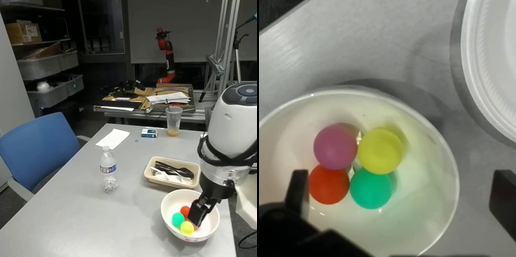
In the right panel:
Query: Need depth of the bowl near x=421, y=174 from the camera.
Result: Around 0.32m.
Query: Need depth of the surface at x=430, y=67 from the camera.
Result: Around 0.31m.
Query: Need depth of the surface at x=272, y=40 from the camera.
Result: Around 0.29m.
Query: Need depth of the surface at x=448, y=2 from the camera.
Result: Around 0.28m.
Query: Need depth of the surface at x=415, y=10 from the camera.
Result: Around 0.28m.
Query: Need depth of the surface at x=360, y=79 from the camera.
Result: Around 0.31m.
